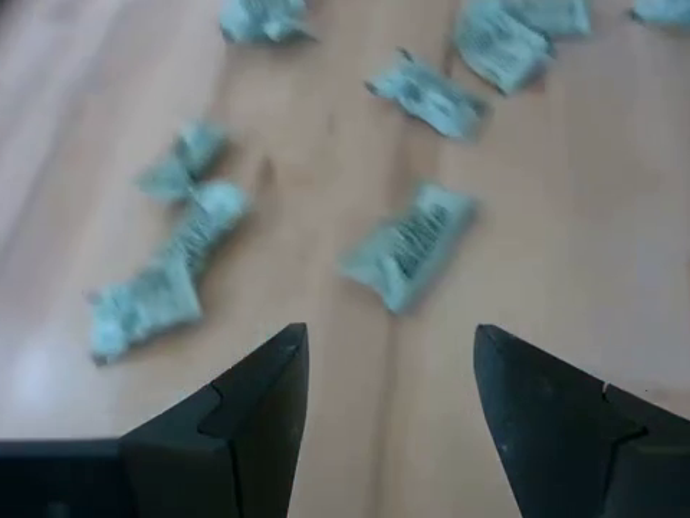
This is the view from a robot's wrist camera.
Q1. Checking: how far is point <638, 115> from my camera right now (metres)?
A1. Close to 0.191 metres.

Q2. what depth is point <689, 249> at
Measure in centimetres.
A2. Around 16.2 centimetres.

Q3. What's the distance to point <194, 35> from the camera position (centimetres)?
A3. It's 29.0 centimetres away.

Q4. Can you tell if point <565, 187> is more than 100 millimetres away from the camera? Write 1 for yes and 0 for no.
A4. 1

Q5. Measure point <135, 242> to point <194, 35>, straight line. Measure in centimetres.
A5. Looks like 14.7 centimetres.

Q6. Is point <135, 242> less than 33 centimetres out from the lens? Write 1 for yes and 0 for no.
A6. 1

